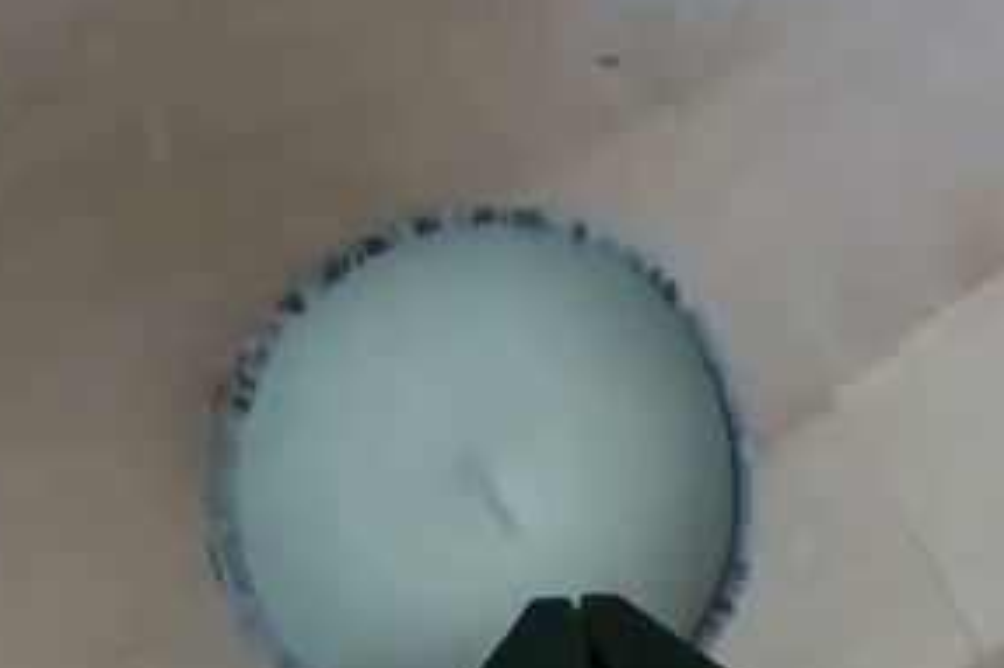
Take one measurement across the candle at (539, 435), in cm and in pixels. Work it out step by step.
Physical size: about 6.8 cm
Opposite edges: (213, 549), (719, 374)
Size in pixels = sqrt((719 - 213)^2 + (549 - 374)^2) = 535 px
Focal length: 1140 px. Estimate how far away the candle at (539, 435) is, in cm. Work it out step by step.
Depth = focal length * physical size / size in pixels = 1140 * 6.8 / 535 = 14.5 cm
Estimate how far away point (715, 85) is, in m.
0.156
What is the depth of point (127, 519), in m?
0.143
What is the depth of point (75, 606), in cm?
14.2
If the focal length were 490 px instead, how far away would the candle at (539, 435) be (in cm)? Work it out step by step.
Depth = focal length * physical size / size in pixels = 490 * 6.8 / 535 = 6.2 cm
